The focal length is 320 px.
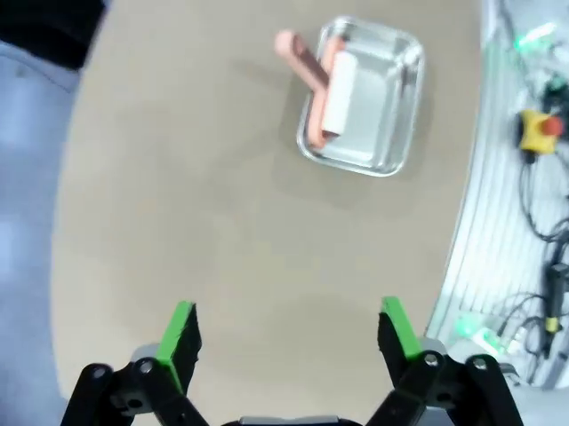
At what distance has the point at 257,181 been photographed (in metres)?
0.413

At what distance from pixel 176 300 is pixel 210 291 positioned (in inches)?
2.10

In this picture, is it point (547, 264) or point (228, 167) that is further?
point (547, 264)

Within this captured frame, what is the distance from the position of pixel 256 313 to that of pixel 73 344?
336mm

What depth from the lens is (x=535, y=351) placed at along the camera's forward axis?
1.870ft

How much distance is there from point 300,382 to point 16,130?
5.637ft

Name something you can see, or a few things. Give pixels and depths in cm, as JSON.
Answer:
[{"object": "steel pan", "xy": [387, 133], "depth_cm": 40.1}]

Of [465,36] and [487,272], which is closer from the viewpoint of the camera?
[465,36]

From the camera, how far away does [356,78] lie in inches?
15.63

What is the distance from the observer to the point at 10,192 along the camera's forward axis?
48.19 inches

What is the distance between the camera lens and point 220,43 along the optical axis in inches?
15.59

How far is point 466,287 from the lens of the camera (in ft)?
1.859

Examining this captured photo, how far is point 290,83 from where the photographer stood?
400 mm

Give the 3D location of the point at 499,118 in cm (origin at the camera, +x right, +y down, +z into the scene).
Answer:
(43.9, -20.3, 53.4)

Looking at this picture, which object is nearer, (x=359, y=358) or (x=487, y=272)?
(x=359, y=358)

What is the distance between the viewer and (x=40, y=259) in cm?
124.7

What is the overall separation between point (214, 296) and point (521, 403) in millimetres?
502

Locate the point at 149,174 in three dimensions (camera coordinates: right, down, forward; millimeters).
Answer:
(-183, -60, 414)
